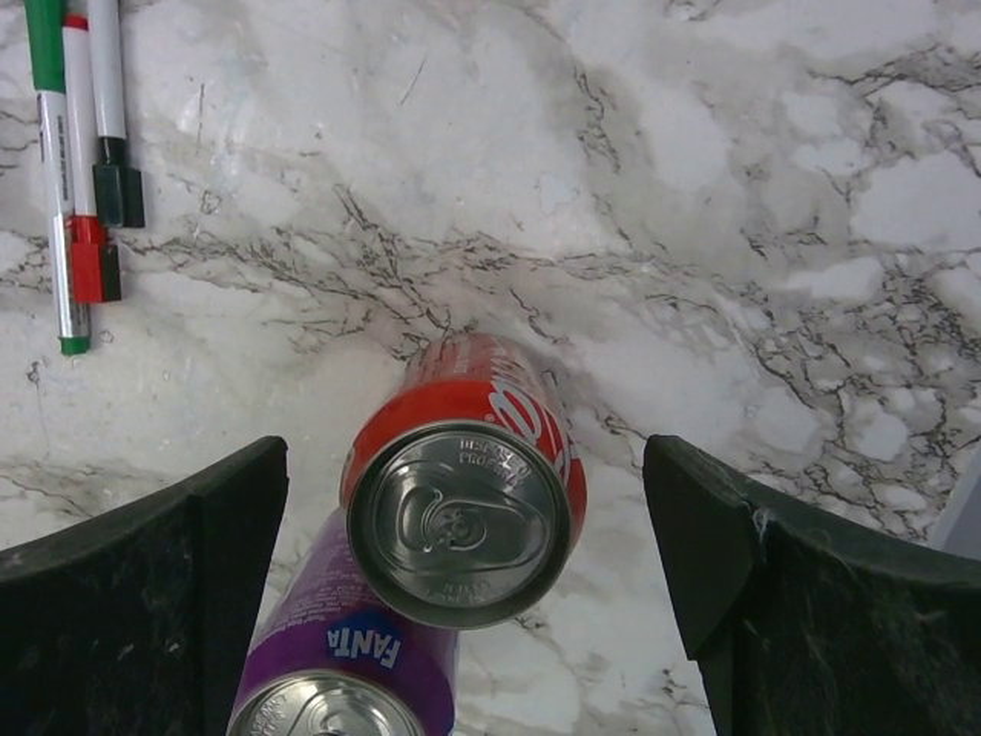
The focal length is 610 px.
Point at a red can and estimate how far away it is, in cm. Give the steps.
Position in the image: (465, 479)
Edges: (348, 527), (571, 442)
Apparent size = √((571 − 348)² + (527 − 442)²) = 239 px
Real size ≈ 5.9 cm
Distance = focal length × real size / apparent size = 610 × 5.9 / 239 = 15.1 cm
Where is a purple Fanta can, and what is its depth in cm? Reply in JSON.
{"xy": [339, 666], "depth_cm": 15.5}
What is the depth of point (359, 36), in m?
0.23
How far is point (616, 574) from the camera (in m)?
0.27
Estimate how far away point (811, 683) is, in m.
0.08
